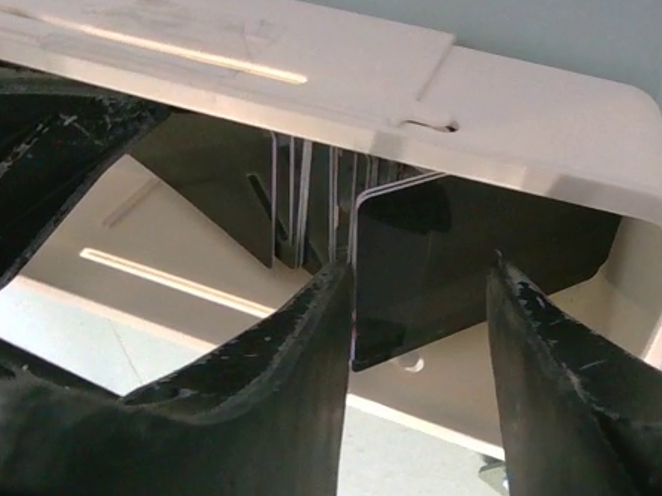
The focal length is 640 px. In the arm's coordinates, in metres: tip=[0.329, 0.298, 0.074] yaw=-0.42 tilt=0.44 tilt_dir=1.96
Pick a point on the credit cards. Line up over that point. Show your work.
Credit cards: pixel (300, 196)
Where the gripper would land: (446, 222)
Gap right in the picture ~ -0.048 m
Gap up in the picture ~ -0.006 m, after correcting for the viewing angle (in raw pixels, the point is above the landing spot)
Picture right, in the arm's axes = (cos(yaw), sin(yaw)) = (cos(-0.42), sin(-0.42)) = (0.913, -0.408)
Picture up, in the arm's axes = (-sin(yaw), cos(yaw)) = (0.408, 0.913)
Move = gap right * picture right + gap up * picture up = -0.048 * (0.913, -0.408) + (-0.006) * (0.408, 0.913) = (-0.046, 0.014) m
Goal = tip + move = (0.329, 0.298) + (-0.046, 0.014) = (0.283, 0.312) m
Length of the move = sqrt((-0.046)**2 + 0.014**2) = 0.048 m
Lined up to begin with (within 0.02 m)? 0.048 >= 0.02, so no
